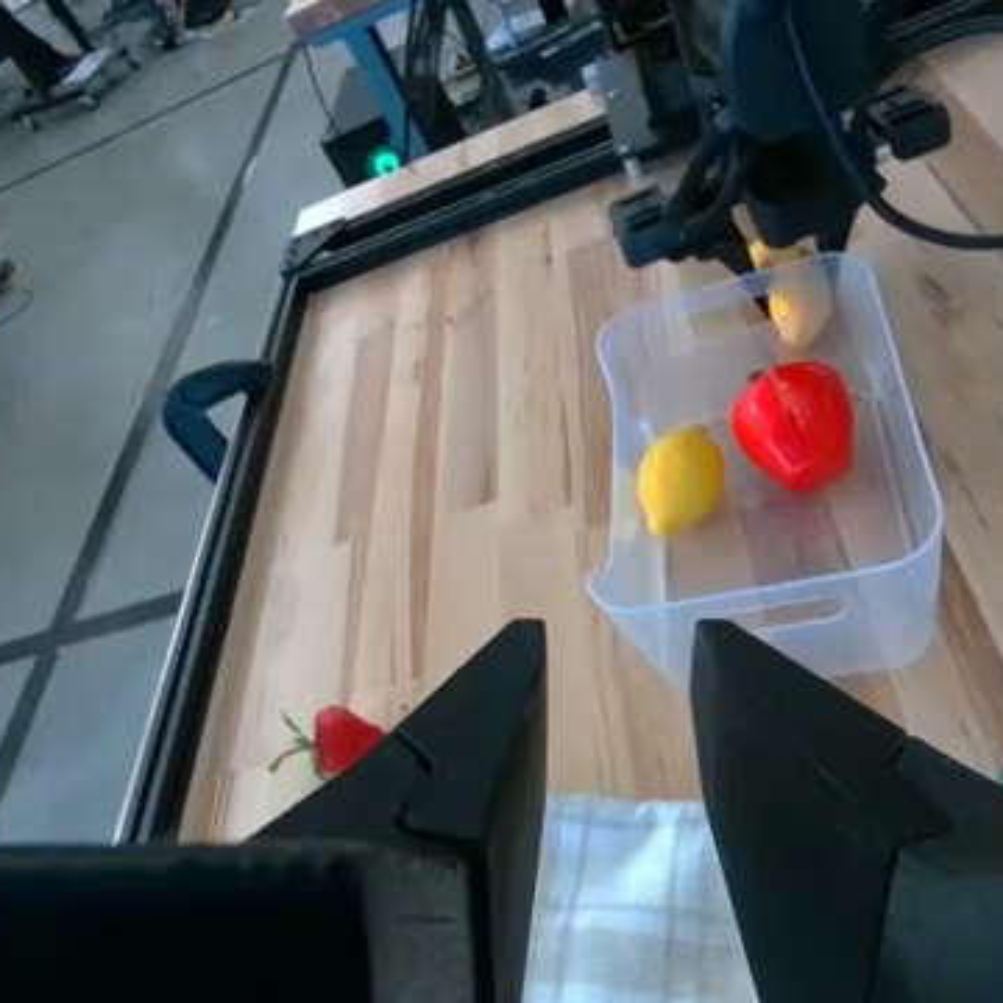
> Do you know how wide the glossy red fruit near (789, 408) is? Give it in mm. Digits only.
55
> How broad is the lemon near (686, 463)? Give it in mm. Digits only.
44
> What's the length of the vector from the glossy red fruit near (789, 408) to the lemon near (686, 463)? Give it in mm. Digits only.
60
